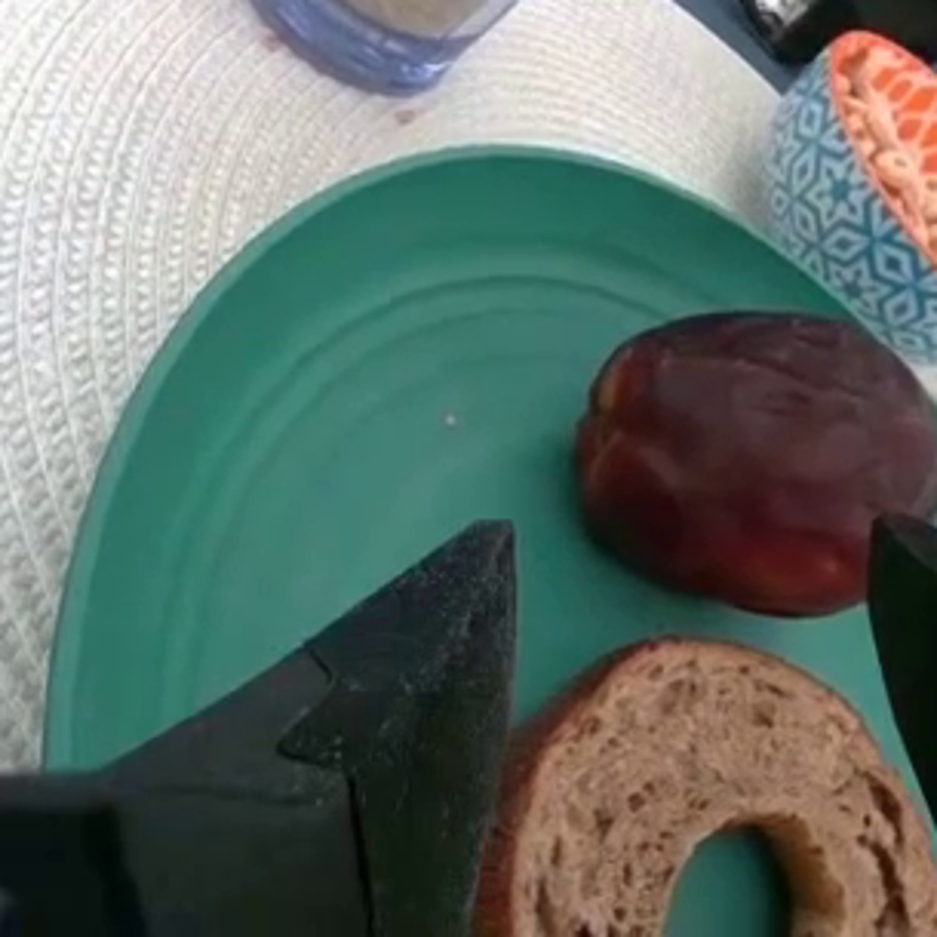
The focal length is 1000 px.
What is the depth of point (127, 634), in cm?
13.6
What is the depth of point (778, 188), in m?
0.321
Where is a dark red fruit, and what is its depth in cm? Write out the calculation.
Position in the image: (763, 456)
Edge pixels: (758, 311), (758, 612)
Span in pixels = 612 - 311 = 301 px
Real span ~ 6.4 cm
Depth = focal length * real span / span in pixels = 1000 * 6.4 / 301 = 21.3 cm
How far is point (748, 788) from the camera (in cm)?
19.3
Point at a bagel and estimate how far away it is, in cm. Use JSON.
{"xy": [726, 800], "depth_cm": 18.8}
